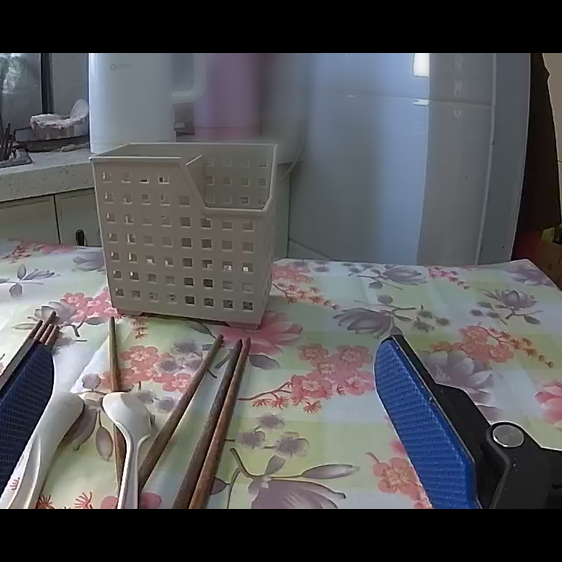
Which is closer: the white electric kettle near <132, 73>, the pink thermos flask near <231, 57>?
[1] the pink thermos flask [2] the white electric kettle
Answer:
[2]
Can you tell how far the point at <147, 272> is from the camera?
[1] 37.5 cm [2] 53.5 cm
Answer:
[1]
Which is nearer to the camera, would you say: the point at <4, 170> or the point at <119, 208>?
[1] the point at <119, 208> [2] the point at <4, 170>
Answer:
[1]
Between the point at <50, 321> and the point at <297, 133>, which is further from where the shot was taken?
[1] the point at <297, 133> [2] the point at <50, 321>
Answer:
[1]
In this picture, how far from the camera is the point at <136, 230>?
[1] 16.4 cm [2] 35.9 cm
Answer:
[2]
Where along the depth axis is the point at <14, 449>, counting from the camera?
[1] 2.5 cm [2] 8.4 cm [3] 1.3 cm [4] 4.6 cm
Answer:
[2]
